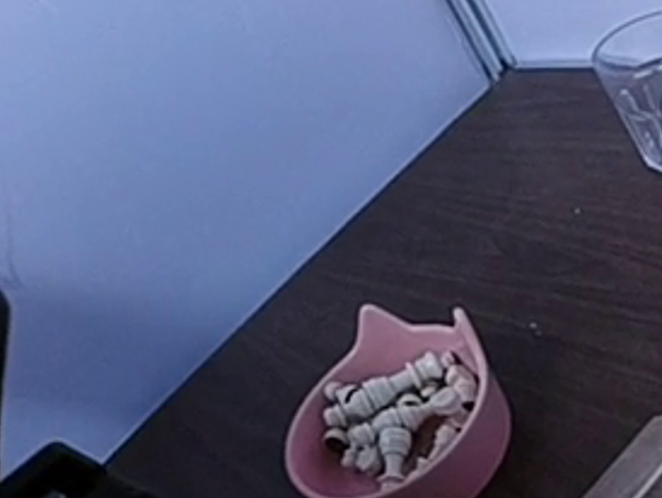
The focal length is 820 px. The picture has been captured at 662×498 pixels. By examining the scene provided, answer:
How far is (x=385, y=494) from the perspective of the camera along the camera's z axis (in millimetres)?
391

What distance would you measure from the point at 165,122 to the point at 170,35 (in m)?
0.08

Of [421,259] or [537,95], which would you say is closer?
[421,259]

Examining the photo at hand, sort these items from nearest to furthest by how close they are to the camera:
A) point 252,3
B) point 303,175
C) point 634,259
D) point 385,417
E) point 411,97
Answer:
point 385,417 < point 634,259 < point 252,3 < point 303,175 < point 411,97

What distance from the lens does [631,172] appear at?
555 mm

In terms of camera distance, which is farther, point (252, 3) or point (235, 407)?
point (252, 3)

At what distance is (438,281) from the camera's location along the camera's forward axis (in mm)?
585

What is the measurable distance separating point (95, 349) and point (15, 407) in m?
0.09

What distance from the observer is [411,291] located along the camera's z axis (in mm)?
594

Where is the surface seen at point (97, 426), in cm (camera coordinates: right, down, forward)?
(-21.1, 15.7, 70.7)

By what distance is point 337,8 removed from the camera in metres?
0.77

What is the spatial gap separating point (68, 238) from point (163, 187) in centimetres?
9.4

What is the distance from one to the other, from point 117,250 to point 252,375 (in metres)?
0.17

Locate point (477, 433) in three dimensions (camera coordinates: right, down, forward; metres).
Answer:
(0.073, 0.093, 0.402)

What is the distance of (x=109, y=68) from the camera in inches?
26.40

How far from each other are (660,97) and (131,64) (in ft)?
1.41

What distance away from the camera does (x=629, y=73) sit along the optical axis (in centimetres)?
49.3

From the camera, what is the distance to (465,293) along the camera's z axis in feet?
1.82

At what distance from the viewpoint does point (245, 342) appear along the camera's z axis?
673mm

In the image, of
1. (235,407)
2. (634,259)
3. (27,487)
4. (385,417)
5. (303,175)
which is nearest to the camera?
(27,487)

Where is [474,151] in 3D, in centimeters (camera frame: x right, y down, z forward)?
(12.6, -8.7, 71.3)

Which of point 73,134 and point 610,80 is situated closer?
point 610,80

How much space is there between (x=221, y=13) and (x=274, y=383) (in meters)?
0.34
